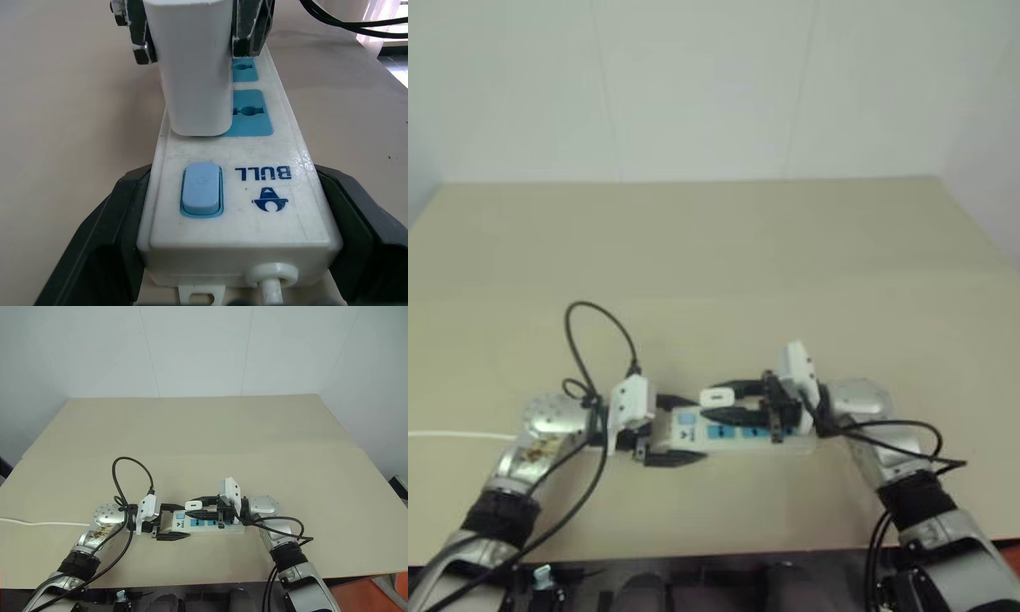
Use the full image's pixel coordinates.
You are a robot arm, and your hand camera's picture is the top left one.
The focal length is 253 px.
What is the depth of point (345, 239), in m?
0.07
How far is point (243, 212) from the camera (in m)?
0.07
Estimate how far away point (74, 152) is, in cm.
13.9
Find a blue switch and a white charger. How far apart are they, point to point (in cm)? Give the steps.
Blue switch: pixel (202, 188), depth ≈ 7.5 cm
White charger: pixel (192, 70), depth ≈ 7.4 cm
Gap in the image plane ≈ 3.5 cm
Depth gap = 7.5 - 7.4 = 0.1 cm
Straight-line distance = √(gap in the image plane² + depth gap²) = √(3.5² + 0.1²) = 3.5 cm
